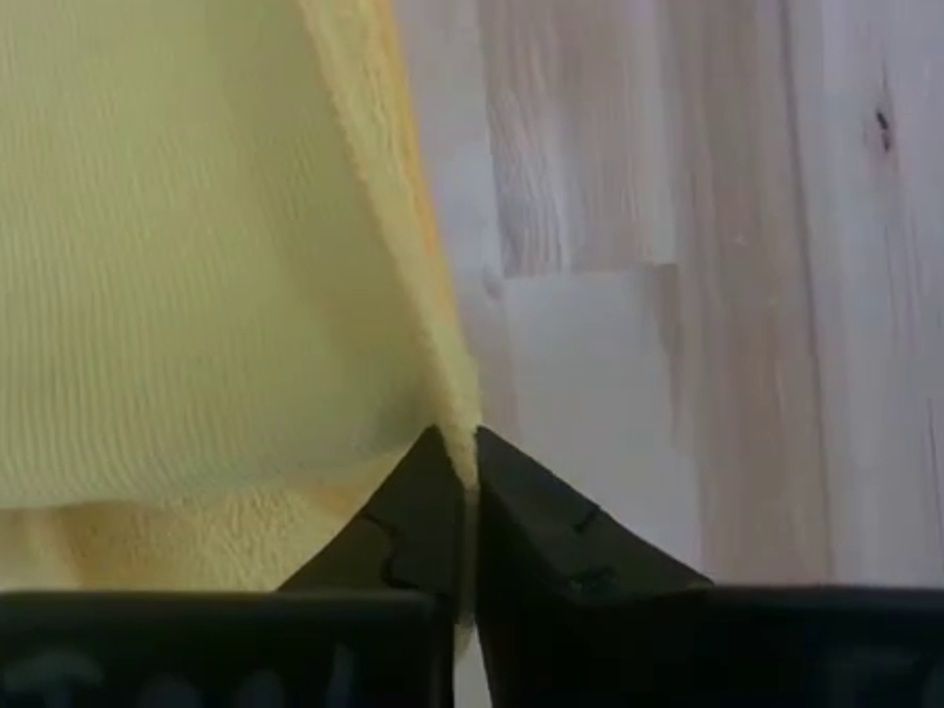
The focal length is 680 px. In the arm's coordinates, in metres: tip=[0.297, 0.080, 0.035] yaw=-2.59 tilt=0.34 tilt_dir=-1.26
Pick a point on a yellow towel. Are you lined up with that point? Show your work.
Yellow towel: at (99, 329)
Where the gripper would land: (415, 407)
Error right in the image ~ -0.066 m
Error up in the image ~ 0.018 m
Image right, in the arm's axes = (cos(yaw), sin(yaw)) = (cos(-2.59), sin(-2.59)) = (-0.852, -0.524)
Image up, in the arm's axes = (-sin(yaw), cos(yaw)) = (0.524, -0.852)
Move = error right * image right + error up * image up = -0.066 * (-0.852, -0.524) + 0.018 * (0.524, -0.852) = (0.066, 0.019) m
Goal = tip + move = (0.297, 0.080) + (0.066, 0.019) = (0.363, 0.099) m
Length of the move = sqrt(0.066**2 + 0.019**2) = 0.069 m
Lined up (within 0.02 m)? 0.069 >= 0.02, so no
